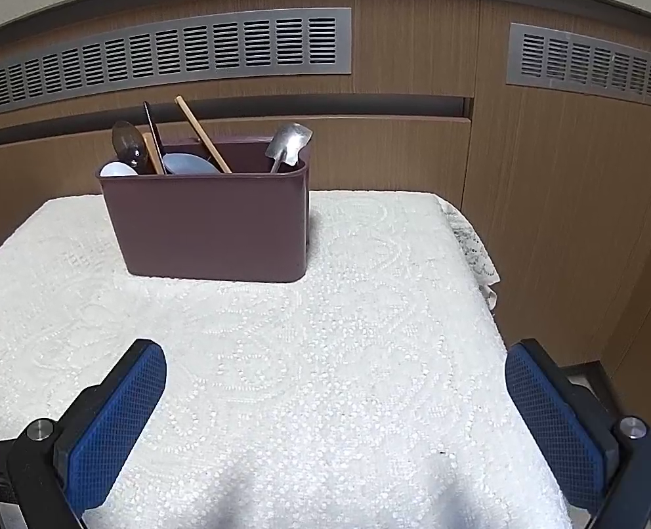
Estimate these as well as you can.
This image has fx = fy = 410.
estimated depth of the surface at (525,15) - 0.372 m
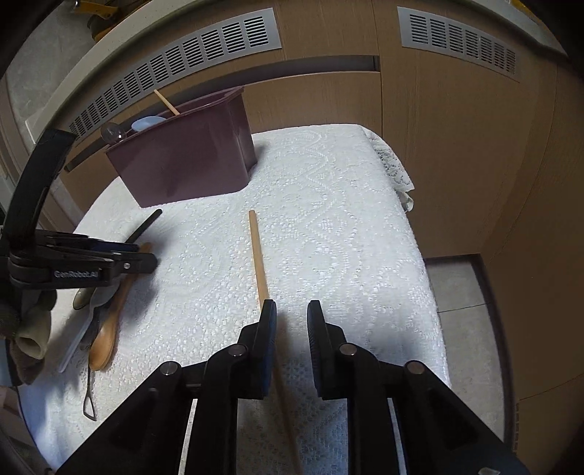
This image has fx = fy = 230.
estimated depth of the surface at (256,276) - 0.163 m
